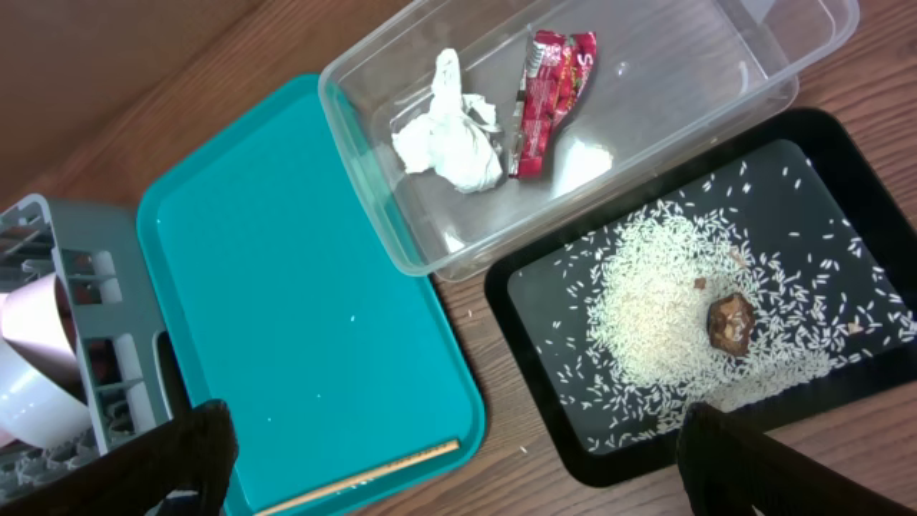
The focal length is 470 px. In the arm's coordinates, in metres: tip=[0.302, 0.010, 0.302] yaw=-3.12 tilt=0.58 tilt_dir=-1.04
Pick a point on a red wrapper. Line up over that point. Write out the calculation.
Red wrapper: pixel (545, 93)
Spot straight below the gripper: (568, 322)
Offset right in the picture ≈ -0.013 m
Offset up in the picture ≈ 0.185 m
Picture right, in the arm's axes = (cos(yaw), sin(yaw)) = (cos(-3.12), sin(-3.12)) = (-1.000, -0.022)
Picture up, in the arm's axes = (-sin(yaw), cos(yaw)) = (0.022, -1.000)
Move = offset right × picture right + offset up × picture up = -0.013 × (-1.000, -0.022) + 0.185 × (0.022, -1.000) = (0.017, -0.185) m
Target = tip + move = (0.302, 0.010) + (0.017, -0.185) = (0.319, -0.175) m
Distance to move = √(0.017² + (-0.185)²) = 0.186 m
Already lined up (within 0.02 m)? 0.186 ≥ 0.02, so no
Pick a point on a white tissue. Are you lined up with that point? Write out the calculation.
White tissue: pixel (447, 129)
Spot straight below the gripper: (568, 322)
Offset right in the picture ≈ -0.094 m
Offset up in the picture ≈ 0.161 m
Picture right, in the arm's axes = (cos(yaw), sin(yaw)) = (cos(-3.12), sin(-3.12)) = (-1.000, -0.022)
Picture up, in the arm's axes = (-sin(yaw), cos(yaw)) = (0.022, -1.000)
Move = offset right × picture right + offset up × picture up = -0.094 × (-1.000, -0.022) + 0.161 × (0.022, -1.000) = (0.098, -0.159) m
Target = tip + move = (0.302, 0.010) + (0.098, -0.159) = (0.400, -0.149) m
Distance to move = √(0.098² + (-0.159)²) = 0.187 m
Lined up (within 0.02 m)? 0.187 ≥ 0.02, so no
